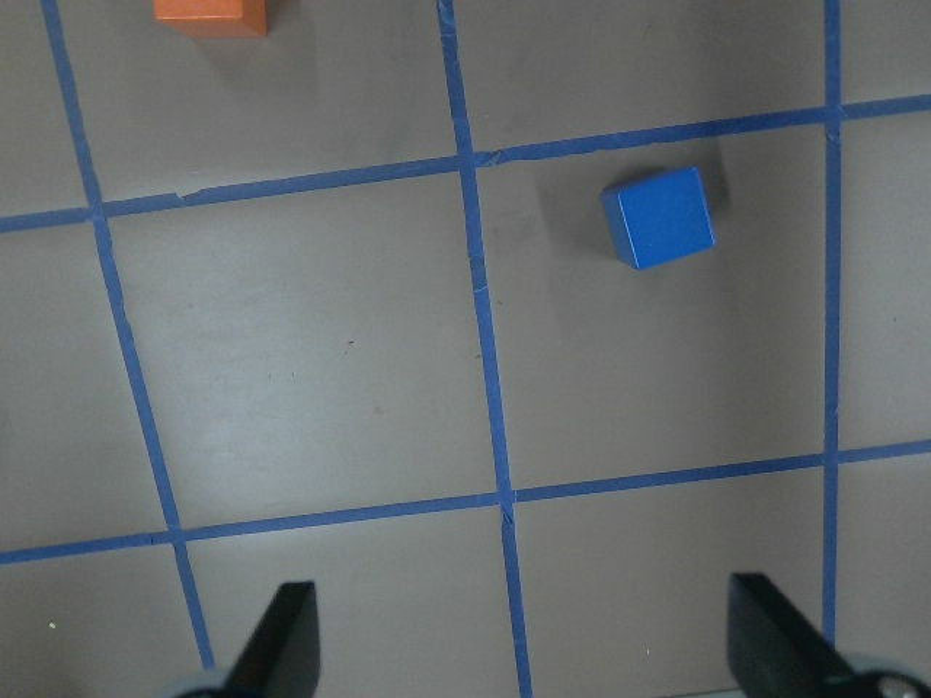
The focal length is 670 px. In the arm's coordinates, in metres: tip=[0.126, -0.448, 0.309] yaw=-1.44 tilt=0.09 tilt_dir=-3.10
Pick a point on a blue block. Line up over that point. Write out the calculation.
Blue block: at (658, 217)
Spot straight below the gripper: (490, 352)
Error right in the picture ≈ 0.099 m
Error up in the picture ≈ 0.091 m
Picture right, in the arm's axes = (cos(yaw), sin(yaw)) = (cos(-1.44), sin(-1.44)) = (0.130, -0.991)
Picture up, in the arm's axes = (-sin(yaw), cos(yaw)) = (0.991, 0.130)
Move = error right · picture right + error up · picture up = 0.099 · (0.130, -0.991) + 0.091 · (0.991, 0.130) = (0.103, -0.086) m
Goal = tip + move = (0.126, -0.448) + (0.103, -0.086) = (0.229, -0.534) m
Length of the move = √(0.103² + (-0.086)²) = 0.134 m
Lined up before moving (within 0.02 m)? 0.134 ≥ 0.02, so no
